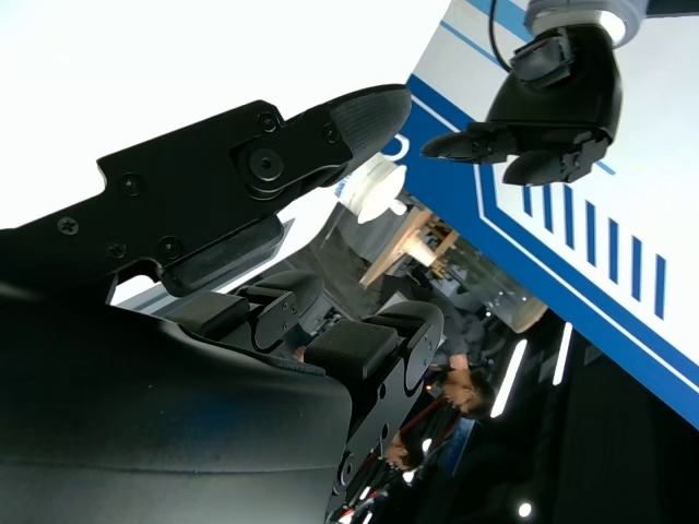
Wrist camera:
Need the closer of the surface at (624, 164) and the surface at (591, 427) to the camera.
surface at (624, 164)
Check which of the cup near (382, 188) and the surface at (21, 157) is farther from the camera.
cup near (382, 188)
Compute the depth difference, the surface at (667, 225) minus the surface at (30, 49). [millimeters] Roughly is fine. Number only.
726
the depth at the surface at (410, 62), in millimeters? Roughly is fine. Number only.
647
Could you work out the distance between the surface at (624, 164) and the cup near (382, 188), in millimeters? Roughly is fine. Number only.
708
